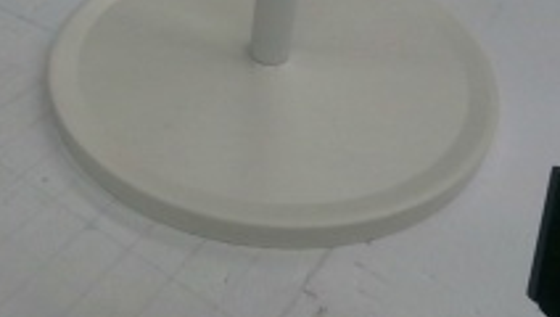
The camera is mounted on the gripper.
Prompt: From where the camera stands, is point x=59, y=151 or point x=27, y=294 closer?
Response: point x=27, y=294

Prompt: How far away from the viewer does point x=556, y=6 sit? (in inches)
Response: 14.0

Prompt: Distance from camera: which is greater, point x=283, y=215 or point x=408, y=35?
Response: point x=408, y=35

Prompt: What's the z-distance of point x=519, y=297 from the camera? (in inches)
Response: 8.3

